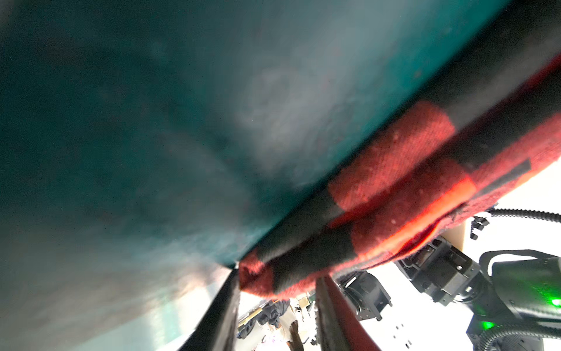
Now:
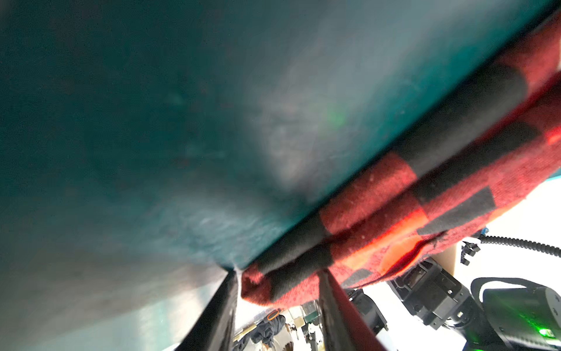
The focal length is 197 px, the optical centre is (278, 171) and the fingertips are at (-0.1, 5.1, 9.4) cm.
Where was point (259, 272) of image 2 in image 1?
[259, 261]
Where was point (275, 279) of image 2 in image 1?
[277, 268]
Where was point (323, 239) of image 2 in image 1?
[333, 218]
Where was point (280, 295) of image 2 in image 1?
[284, 287]
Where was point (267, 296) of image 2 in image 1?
[269, 287]
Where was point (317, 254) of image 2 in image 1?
[326, 235]
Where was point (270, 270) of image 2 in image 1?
[272, 257]
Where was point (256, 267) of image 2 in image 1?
[255, 255]
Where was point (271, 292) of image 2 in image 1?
[274, 284]
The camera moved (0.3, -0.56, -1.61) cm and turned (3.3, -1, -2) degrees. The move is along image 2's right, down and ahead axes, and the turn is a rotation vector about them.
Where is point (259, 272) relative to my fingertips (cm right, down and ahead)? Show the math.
Match in image 1: (259, 261)
Lens distortion: small
Corrected for the turn = (259, 261) rotated by (-3.3, 1, 2) degrees = (259, 274)
Shift in y = 274 - 272 = 2 px, too small to triangulate
Depth ~ 9.8 cm
Right of the camera ~ -0.9 cm
Down from the camera ~ 4.7 cm
Offset = (right, down, depth) - fingertips = (-0.9, 4.7, 9.8) - (-0.1, 5.1, 9.4) = (-0.8, -0.4, 0.4) cm
Would closing now pinch that exact spot? yes
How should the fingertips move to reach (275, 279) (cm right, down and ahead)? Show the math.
Match in image 1: (277, 268)
Lens distortion: small
Corrected for the turn = (277, 268) rotated by (-3.3, 1, 2) degrees = (277, 282)
Shift in y = 282 - 279 = 3 px, too small to triangulate
Depth ~ 10.0 cm
Right of the camera ~ -0.2 cm
Down from the camera ~ 5.1 cm
Offset = (right, down, depth) - fingertips = (-0.2, 5.1, 10.0) - (-0.1, 5.1, 9.4) = (-0.1, 0.0, 0.6) cm
Would closing now pinch that exact spot? maybe
